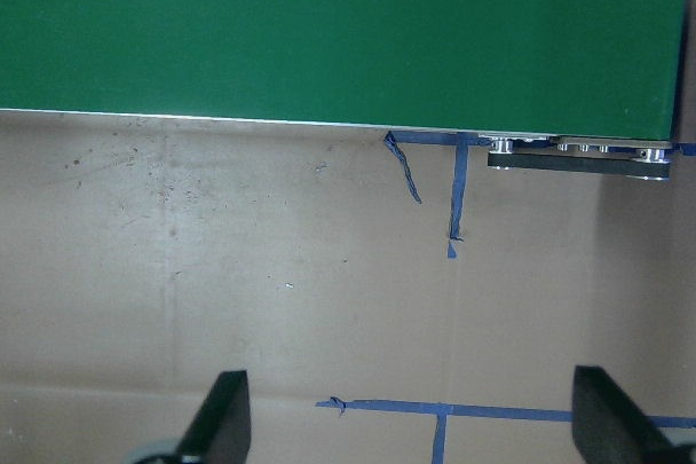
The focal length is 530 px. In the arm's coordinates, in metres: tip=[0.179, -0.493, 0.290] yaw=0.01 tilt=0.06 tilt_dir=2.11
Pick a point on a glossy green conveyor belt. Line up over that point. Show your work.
Glossy green conveyor belt: pixel (535, 23)
Going straight down, the gripper lands at: (395, 236)
Gap right in the picture: about 0.099 m
Gap up in the picture: about 0.158 m
Picture right, in the arm's axes = (cos(yaw), sin(yaw)) = (cos(0.01), sin(0.01)) = (1.000, 0.010)
Picture up, in the arm's axes = (-sin(yaw), cos(yaw)) = (-0.010, 1.000)
Move = gap right * picture right + gap up * picture up = 0.099 * (1.000, 0.010) + 0.158 * (-0.010, 1.000) = (0.097, 0.159) m
New position = tip + move = (0.179, -0.493) + (0.097, 0.159) = (0.276, -0.334) m
Length of the move = sqrt(0.097^2 + 0.159^2) = 0.186 m
Already lined up (within 0.02 m)? 0.186 >= 0.02, so no
